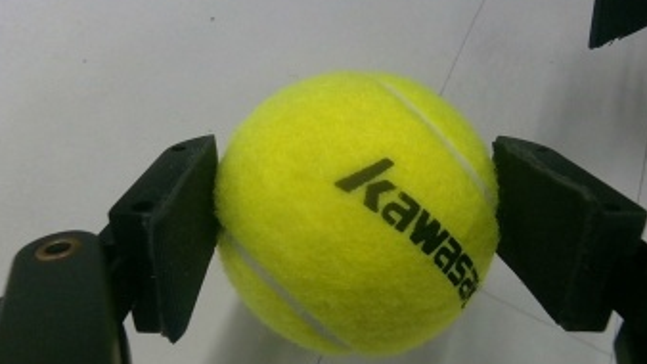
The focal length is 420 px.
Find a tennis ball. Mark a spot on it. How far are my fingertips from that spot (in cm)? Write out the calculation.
Where the fingertips would meet: pixel (345, 183), depth ≈ 10.8 cm
Tennis ball: pixel (356, 184), depth ≈ 6.6 cm
Ahead = object depth − fingertip depth = 6.6 − 10.8 = -4.2 cm
Right of the fingertips ≈ 0.0 cm
Down from the fingertips ≈ 0.2 cm
Straight-line distance = √(ahead² + right² + down²) = √((-4.2)² + 0.0² + 0.2²) = 4.2 cm
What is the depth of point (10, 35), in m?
0.171
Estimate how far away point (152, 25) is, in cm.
18.2
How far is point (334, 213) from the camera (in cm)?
6.6
